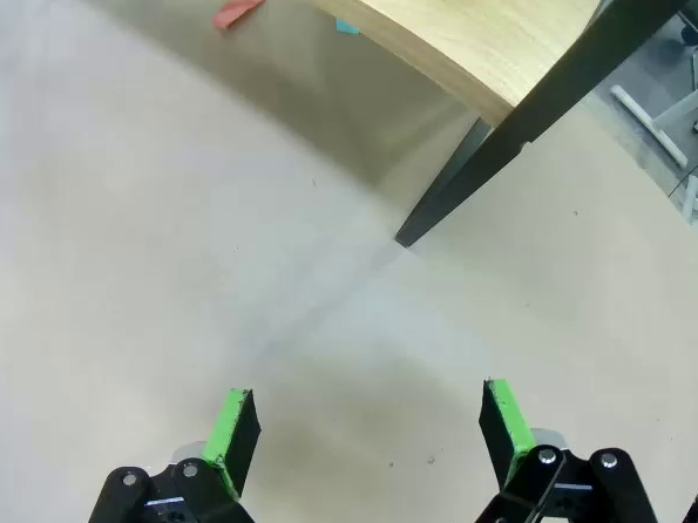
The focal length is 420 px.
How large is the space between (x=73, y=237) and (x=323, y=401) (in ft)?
0.651

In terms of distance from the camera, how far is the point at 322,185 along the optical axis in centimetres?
26.9

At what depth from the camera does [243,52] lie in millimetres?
282

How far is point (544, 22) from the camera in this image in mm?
120

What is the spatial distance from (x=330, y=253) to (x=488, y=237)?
0.108m

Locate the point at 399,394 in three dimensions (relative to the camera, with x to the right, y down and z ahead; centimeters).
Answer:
(3.1, 8.2, 25.2)

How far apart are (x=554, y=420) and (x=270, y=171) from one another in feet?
0.854

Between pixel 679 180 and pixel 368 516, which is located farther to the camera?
pixel 679 180

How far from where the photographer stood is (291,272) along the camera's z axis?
257mm

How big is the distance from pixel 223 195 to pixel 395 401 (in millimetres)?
170

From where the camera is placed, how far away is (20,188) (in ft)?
0.796

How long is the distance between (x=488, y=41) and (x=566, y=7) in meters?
0.048

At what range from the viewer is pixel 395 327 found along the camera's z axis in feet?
0.849

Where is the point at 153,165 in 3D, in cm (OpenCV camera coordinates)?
(-13.1, -6.5, 25.8)

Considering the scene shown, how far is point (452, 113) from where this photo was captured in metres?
0.292

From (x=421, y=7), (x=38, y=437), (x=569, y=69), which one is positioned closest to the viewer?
(x=569, y=69)

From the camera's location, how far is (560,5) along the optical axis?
0.123 meters

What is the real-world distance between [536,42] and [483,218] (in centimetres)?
17.0

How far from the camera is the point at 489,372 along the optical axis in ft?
0.855

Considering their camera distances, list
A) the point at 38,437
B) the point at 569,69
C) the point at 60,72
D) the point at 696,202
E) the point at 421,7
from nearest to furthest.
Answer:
1. the point at 569,69
2. the point at 421,7
3. the point at 38,437
4. the point at 60,72
5. the point at 696,202

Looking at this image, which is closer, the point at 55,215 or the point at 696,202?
the point at 55,215

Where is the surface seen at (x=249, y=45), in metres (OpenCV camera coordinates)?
(-0.075, -0.163, 0.283)
